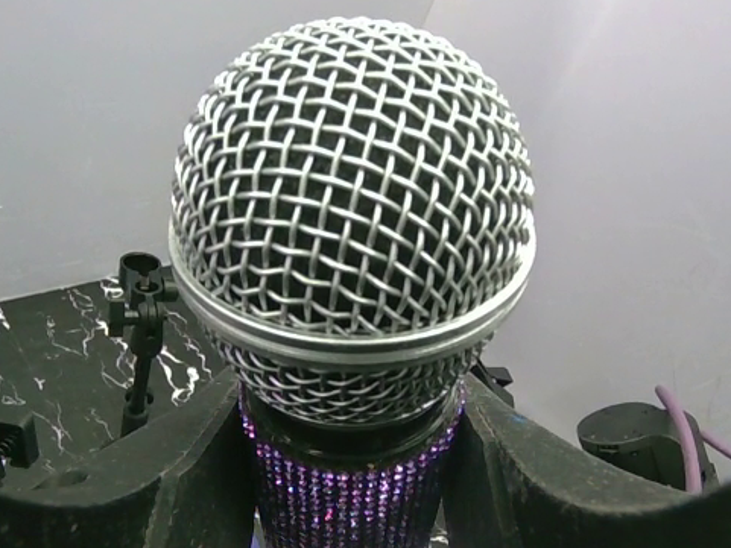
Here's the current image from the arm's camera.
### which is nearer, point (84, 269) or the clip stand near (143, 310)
Should be the clip stand near (143, 310).

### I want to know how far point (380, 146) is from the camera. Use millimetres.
Estimated at 67 millimetres.

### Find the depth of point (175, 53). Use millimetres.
641 millimetres.

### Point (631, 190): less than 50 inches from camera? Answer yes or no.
Yes.

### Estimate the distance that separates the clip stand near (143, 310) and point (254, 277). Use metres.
I'd say 0.339 metres.

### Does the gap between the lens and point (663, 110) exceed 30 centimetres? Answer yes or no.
Yes.

